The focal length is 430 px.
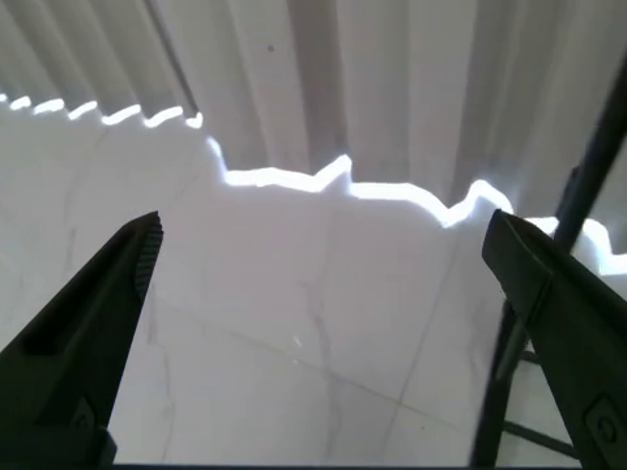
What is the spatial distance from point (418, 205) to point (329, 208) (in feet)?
0.698

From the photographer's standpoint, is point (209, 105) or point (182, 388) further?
point (209, 105)

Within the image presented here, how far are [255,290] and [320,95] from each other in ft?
1.523

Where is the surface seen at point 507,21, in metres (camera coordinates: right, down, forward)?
(0.329, -0.364, 0.732)

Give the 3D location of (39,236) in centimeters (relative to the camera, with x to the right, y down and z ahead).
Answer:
(-77.4, 0.6, 113.8)

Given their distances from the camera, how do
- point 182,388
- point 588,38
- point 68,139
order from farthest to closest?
1. point 68,139
2. point 182,388
3. point 588,38

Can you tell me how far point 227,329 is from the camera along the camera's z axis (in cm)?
88.7

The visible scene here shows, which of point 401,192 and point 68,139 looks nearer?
point 401,192

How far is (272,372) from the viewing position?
32.33 inches

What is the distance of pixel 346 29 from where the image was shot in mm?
816

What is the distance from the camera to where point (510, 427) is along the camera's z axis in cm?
71.6

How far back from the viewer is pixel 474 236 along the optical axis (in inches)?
37.45

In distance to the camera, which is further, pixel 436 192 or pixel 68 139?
pixel 68 139

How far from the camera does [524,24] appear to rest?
729 millimetres

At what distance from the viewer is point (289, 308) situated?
902mm

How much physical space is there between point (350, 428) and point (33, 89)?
1.688 m

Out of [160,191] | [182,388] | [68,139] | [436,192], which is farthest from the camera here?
[68,139]

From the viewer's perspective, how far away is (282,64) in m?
0.913

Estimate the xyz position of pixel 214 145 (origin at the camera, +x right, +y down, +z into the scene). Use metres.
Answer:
(-0.299, -0.269, 1.255)

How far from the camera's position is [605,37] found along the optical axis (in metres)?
0.674

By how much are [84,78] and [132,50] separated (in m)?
0.255

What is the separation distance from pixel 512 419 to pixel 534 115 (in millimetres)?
553

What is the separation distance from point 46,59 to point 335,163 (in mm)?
1090
